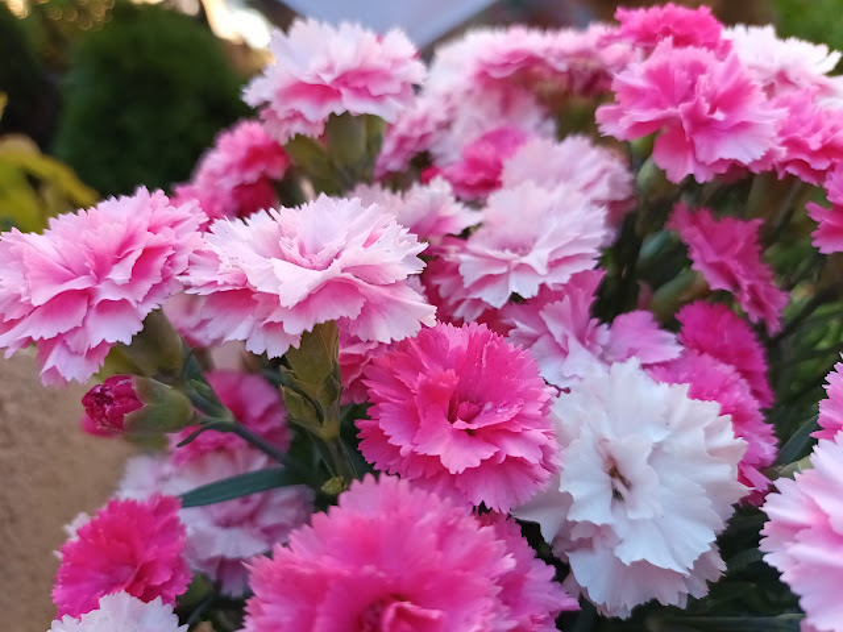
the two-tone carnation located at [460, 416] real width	4 cm.
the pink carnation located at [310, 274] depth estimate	21 cm.
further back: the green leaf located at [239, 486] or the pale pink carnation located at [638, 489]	The green leaf.
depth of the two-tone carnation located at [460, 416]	23 cm.
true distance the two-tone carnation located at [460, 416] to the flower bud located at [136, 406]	7 cm.
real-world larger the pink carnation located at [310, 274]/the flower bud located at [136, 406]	The pink carnation.
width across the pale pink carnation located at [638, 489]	5 cm.
